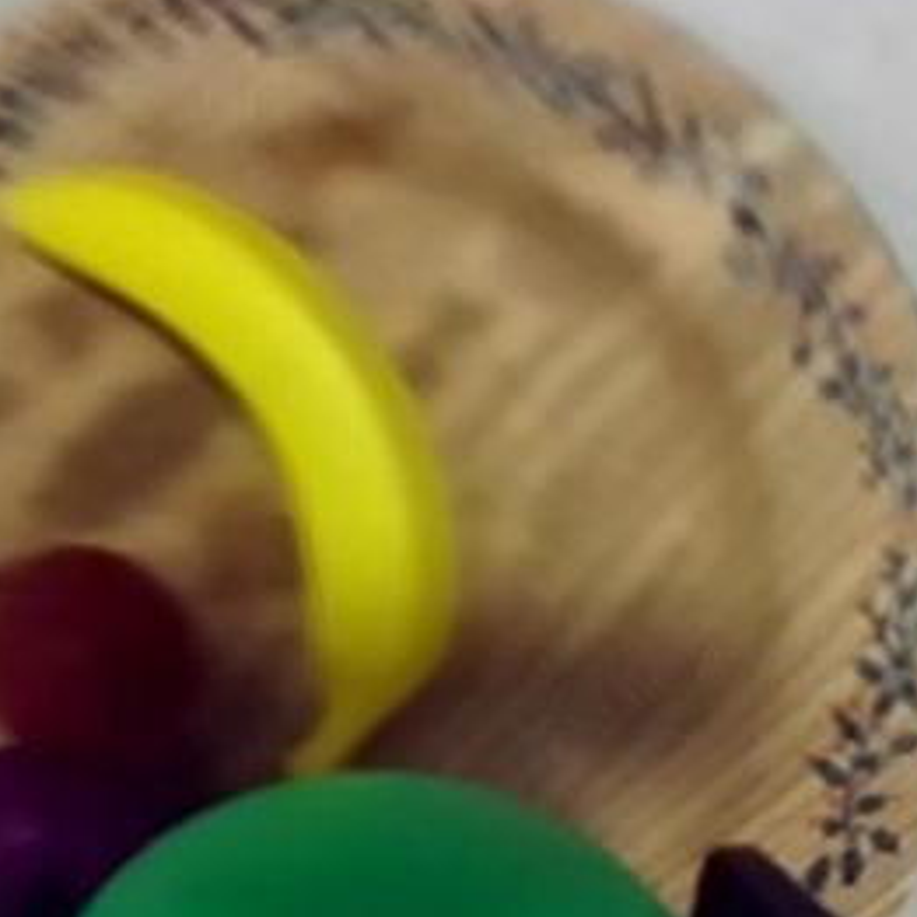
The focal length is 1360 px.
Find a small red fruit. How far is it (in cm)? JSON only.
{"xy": [89, 645], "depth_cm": 29.6}
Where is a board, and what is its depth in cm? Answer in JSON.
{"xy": [680, 474], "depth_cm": 31.3}
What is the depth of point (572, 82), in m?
0.299
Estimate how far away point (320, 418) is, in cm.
28.7
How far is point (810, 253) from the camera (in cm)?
29.5
